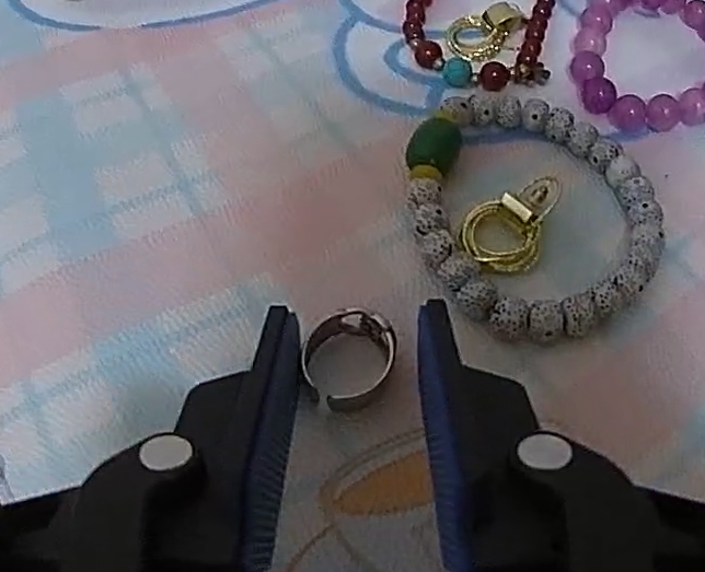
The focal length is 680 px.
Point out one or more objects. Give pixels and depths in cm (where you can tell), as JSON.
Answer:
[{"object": "silver ring", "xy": [348, 359]}, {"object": "cartoon mat", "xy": [46, 132], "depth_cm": 16.6}, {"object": "purple bracelet", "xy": [659, 117]}]

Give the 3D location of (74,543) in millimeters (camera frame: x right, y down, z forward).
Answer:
(-28, 28, 63)

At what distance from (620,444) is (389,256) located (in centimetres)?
6.4

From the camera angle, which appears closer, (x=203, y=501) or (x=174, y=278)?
(x=203, y=501)

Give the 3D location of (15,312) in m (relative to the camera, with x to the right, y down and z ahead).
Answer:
(-0.075, 0.008, 0.137)

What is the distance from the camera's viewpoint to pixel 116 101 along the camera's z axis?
0.567 feet

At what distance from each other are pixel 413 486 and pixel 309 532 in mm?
20

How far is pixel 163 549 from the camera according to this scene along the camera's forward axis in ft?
0.224

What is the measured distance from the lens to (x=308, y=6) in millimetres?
197

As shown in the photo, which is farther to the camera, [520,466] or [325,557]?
[325,557]

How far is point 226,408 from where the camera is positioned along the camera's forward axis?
0.297 ft

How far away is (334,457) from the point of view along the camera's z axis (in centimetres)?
12.3

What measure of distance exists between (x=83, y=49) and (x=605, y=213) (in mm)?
156

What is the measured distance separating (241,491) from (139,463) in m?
0.012

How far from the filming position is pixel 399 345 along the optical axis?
13.6cm

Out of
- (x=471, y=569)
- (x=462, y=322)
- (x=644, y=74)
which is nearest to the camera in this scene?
(x=471, y=569)

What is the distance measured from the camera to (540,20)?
0.183 m

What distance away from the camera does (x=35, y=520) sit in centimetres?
7.2
